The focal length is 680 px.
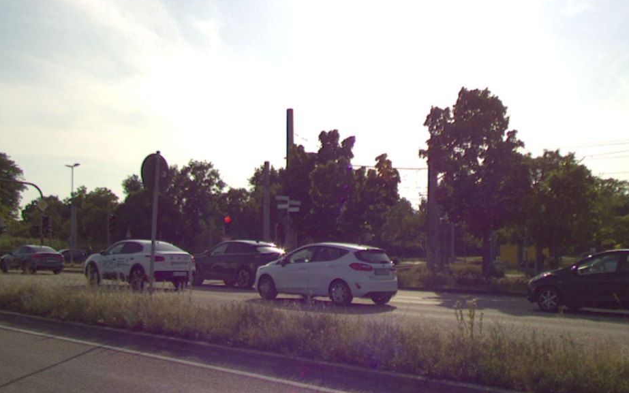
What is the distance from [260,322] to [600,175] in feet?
60.3

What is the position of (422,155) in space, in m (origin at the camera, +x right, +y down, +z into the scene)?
(4.97, -1.83, 31.26)

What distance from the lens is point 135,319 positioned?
9.53 metres

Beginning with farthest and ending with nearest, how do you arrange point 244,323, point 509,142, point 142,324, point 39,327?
point 509,142 > point 39,327 > point 142,324 > point 244,323

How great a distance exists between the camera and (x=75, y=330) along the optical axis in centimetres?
1018

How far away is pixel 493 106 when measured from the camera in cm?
2976

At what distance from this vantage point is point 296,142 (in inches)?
1591

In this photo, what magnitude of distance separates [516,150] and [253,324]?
23668mm

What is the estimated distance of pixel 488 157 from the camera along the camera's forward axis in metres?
29.1

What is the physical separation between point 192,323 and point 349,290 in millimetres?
6974

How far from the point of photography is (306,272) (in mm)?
16280

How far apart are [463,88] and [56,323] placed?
23521 mm

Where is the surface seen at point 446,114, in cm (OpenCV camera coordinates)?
(586, -352, 3020)

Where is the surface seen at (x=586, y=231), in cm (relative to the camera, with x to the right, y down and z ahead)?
(927, 117, 2295)

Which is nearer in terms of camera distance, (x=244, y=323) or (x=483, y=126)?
(x=244, y=323)

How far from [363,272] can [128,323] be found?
675 cm

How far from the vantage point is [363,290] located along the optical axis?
15110 mm

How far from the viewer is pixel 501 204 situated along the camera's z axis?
29668mm

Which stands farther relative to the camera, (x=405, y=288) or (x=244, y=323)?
(x=405, y=288)

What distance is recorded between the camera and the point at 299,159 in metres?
39.7

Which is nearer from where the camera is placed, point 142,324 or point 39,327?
point 142,324

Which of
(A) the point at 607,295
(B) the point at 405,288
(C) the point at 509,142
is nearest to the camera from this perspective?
(A) the point at 607,295

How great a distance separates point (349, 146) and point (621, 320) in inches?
1070
